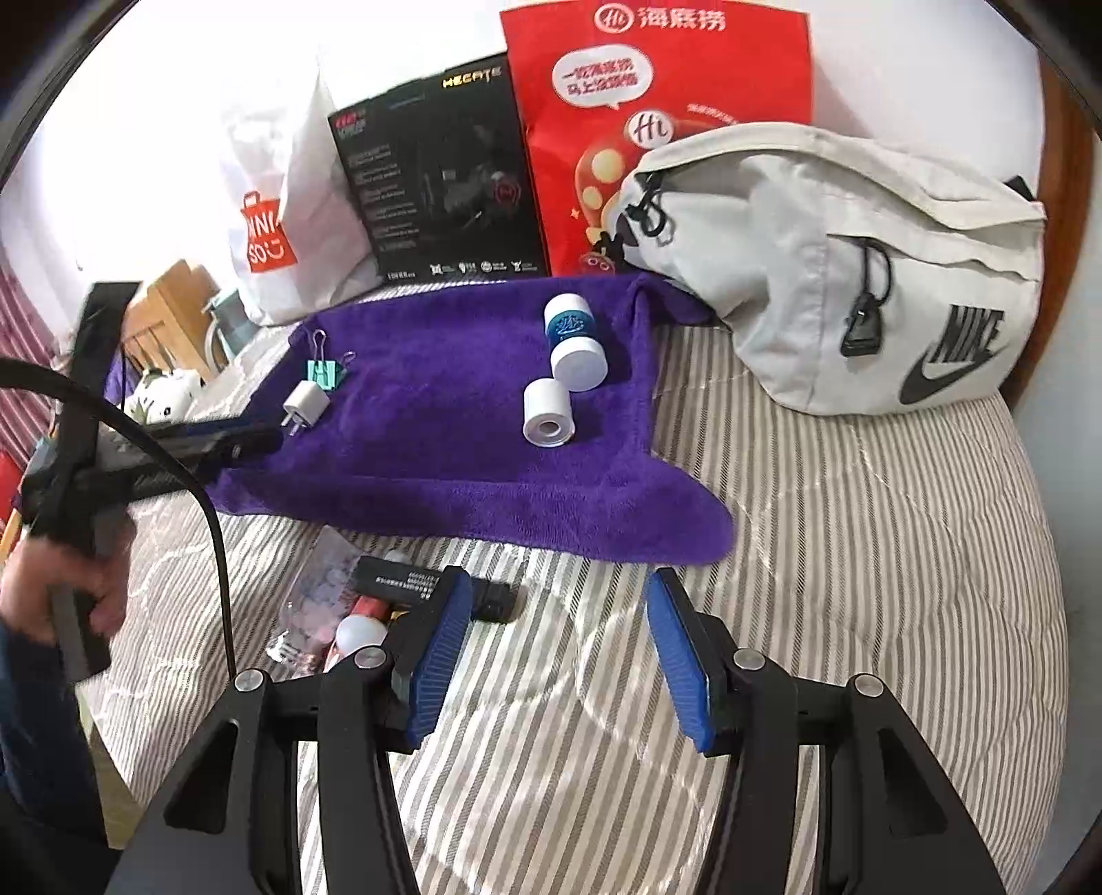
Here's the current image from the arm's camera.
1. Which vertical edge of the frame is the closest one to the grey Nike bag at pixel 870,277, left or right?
Right.
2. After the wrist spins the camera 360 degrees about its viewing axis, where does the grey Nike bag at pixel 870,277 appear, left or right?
Right.
